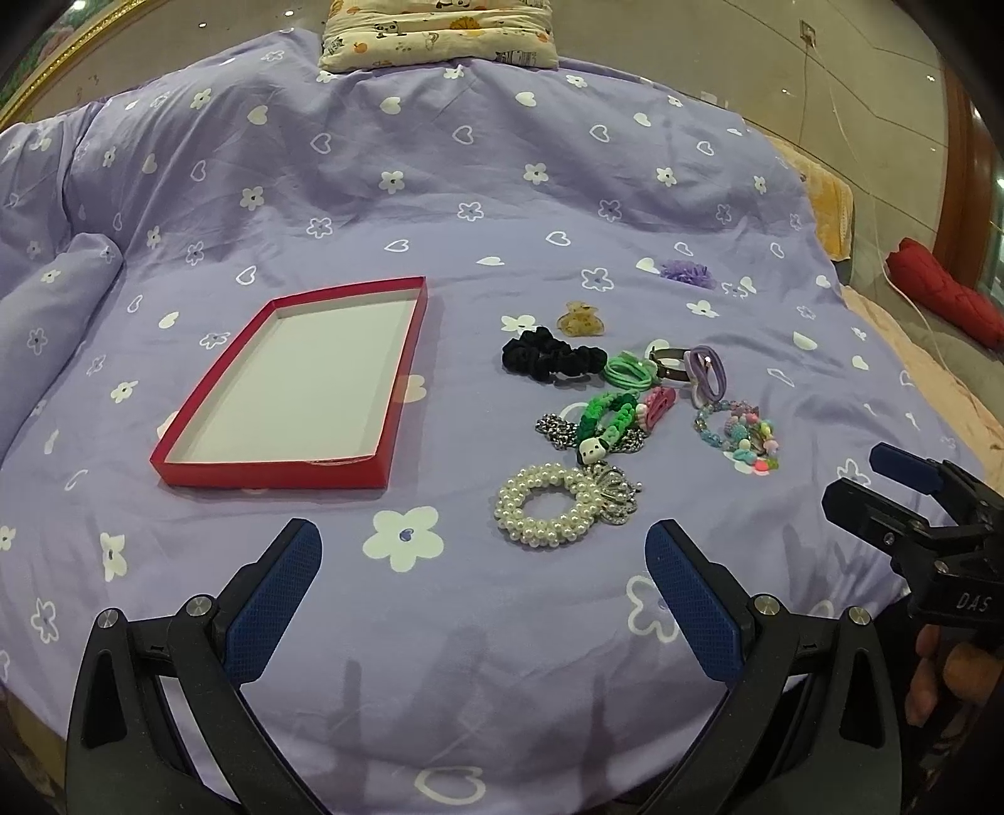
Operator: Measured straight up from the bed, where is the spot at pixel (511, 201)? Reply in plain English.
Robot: Relative to the bed, the height of the spot at pixel (511, 201) is 5.9 cm.
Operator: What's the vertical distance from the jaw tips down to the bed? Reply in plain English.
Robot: To bring its tips level with the bed, the hand must descend 6.7 cm.
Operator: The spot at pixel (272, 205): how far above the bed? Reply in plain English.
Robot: Relative to the bed, the height of the spot at pixel (272, 205) is 9.7 cm.
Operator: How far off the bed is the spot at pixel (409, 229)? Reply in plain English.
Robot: Measured up from the bed, the spot at pixel (409, 229) is at 2.8 cm.
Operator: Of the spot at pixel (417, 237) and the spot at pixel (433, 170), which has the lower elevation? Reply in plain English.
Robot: Of the spot at pixel (417, 237) and the spot at pixel (433, 170), the spot at pixel (417, 237) is lower.
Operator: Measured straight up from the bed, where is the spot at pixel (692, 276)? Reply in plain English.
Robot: Measured up from the bed, the spot at pixel (692, 276) is at 2.2 cm.
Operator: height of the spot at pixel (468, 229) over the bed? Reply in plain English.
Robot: The spot at pixel (468, 229) is 2.5 cm above the bed.
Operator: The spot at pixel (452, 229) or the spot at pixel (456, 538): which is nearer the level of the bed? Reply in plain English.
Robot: The one that's lower is the spot at pixel (456, 538).
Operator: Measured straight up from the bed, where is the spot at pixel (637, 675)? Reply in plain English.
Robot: Relative to the bed, the height of the spot at pixel (637, 675) is 0.0 cm.
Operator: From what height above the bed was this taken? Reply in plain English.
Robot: The camera is 17.9 cm above the bed.
